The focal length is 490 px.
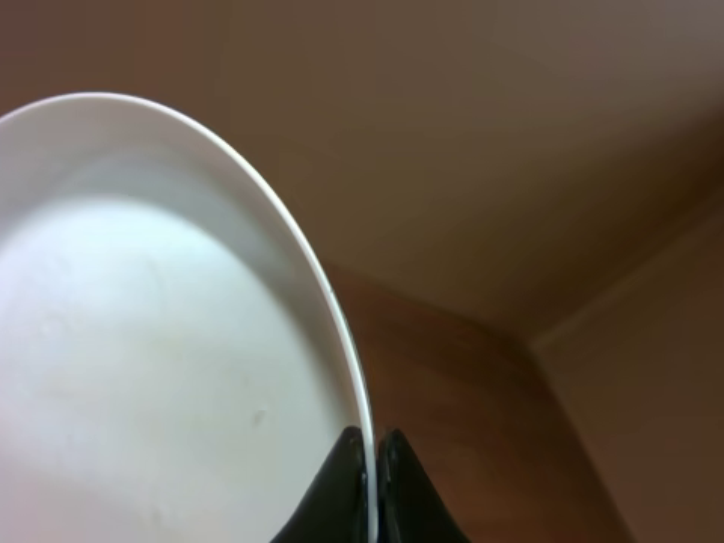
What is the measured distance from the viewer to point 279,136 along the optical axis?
51.7cm

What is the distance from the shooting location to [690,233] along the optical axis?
30.78 inches

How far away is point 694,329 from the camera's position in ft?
2.454

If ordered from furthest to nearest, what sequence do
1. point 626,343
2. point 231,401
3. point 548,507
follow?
point 626,343, point 548,507, point 231,401

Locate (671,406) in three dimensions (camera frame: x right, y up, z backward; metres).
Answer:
(0.479, -0.209, -0.742)

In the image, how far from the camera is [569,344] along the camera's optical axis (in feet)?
2.923

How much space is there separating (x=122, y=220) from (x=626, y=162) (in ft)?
2.260

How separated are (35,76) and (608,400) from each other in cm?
88.7

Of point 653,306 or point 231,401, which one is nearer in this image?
point 231,401

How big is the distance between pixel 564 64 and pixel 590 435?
0.604 m

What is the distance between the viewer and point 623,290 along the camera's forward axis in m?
0.844

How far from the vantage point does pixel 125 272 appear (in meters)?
0.142

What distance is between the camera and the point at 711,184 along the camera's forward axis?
73.6cm

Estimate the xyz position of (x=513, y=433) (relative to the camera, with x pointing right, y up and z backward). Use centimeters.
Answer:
(21.8, -23.3, -69.8)

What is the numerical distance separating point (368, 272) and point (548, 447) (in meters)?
0.382

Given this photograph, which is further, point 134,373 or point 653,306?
point 653,306

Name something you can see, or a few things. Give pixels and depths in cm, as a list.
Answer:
- cream-white plate (119, 332): 14.4 cm

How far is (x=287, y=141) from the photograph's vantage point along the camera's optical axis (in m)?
0.524
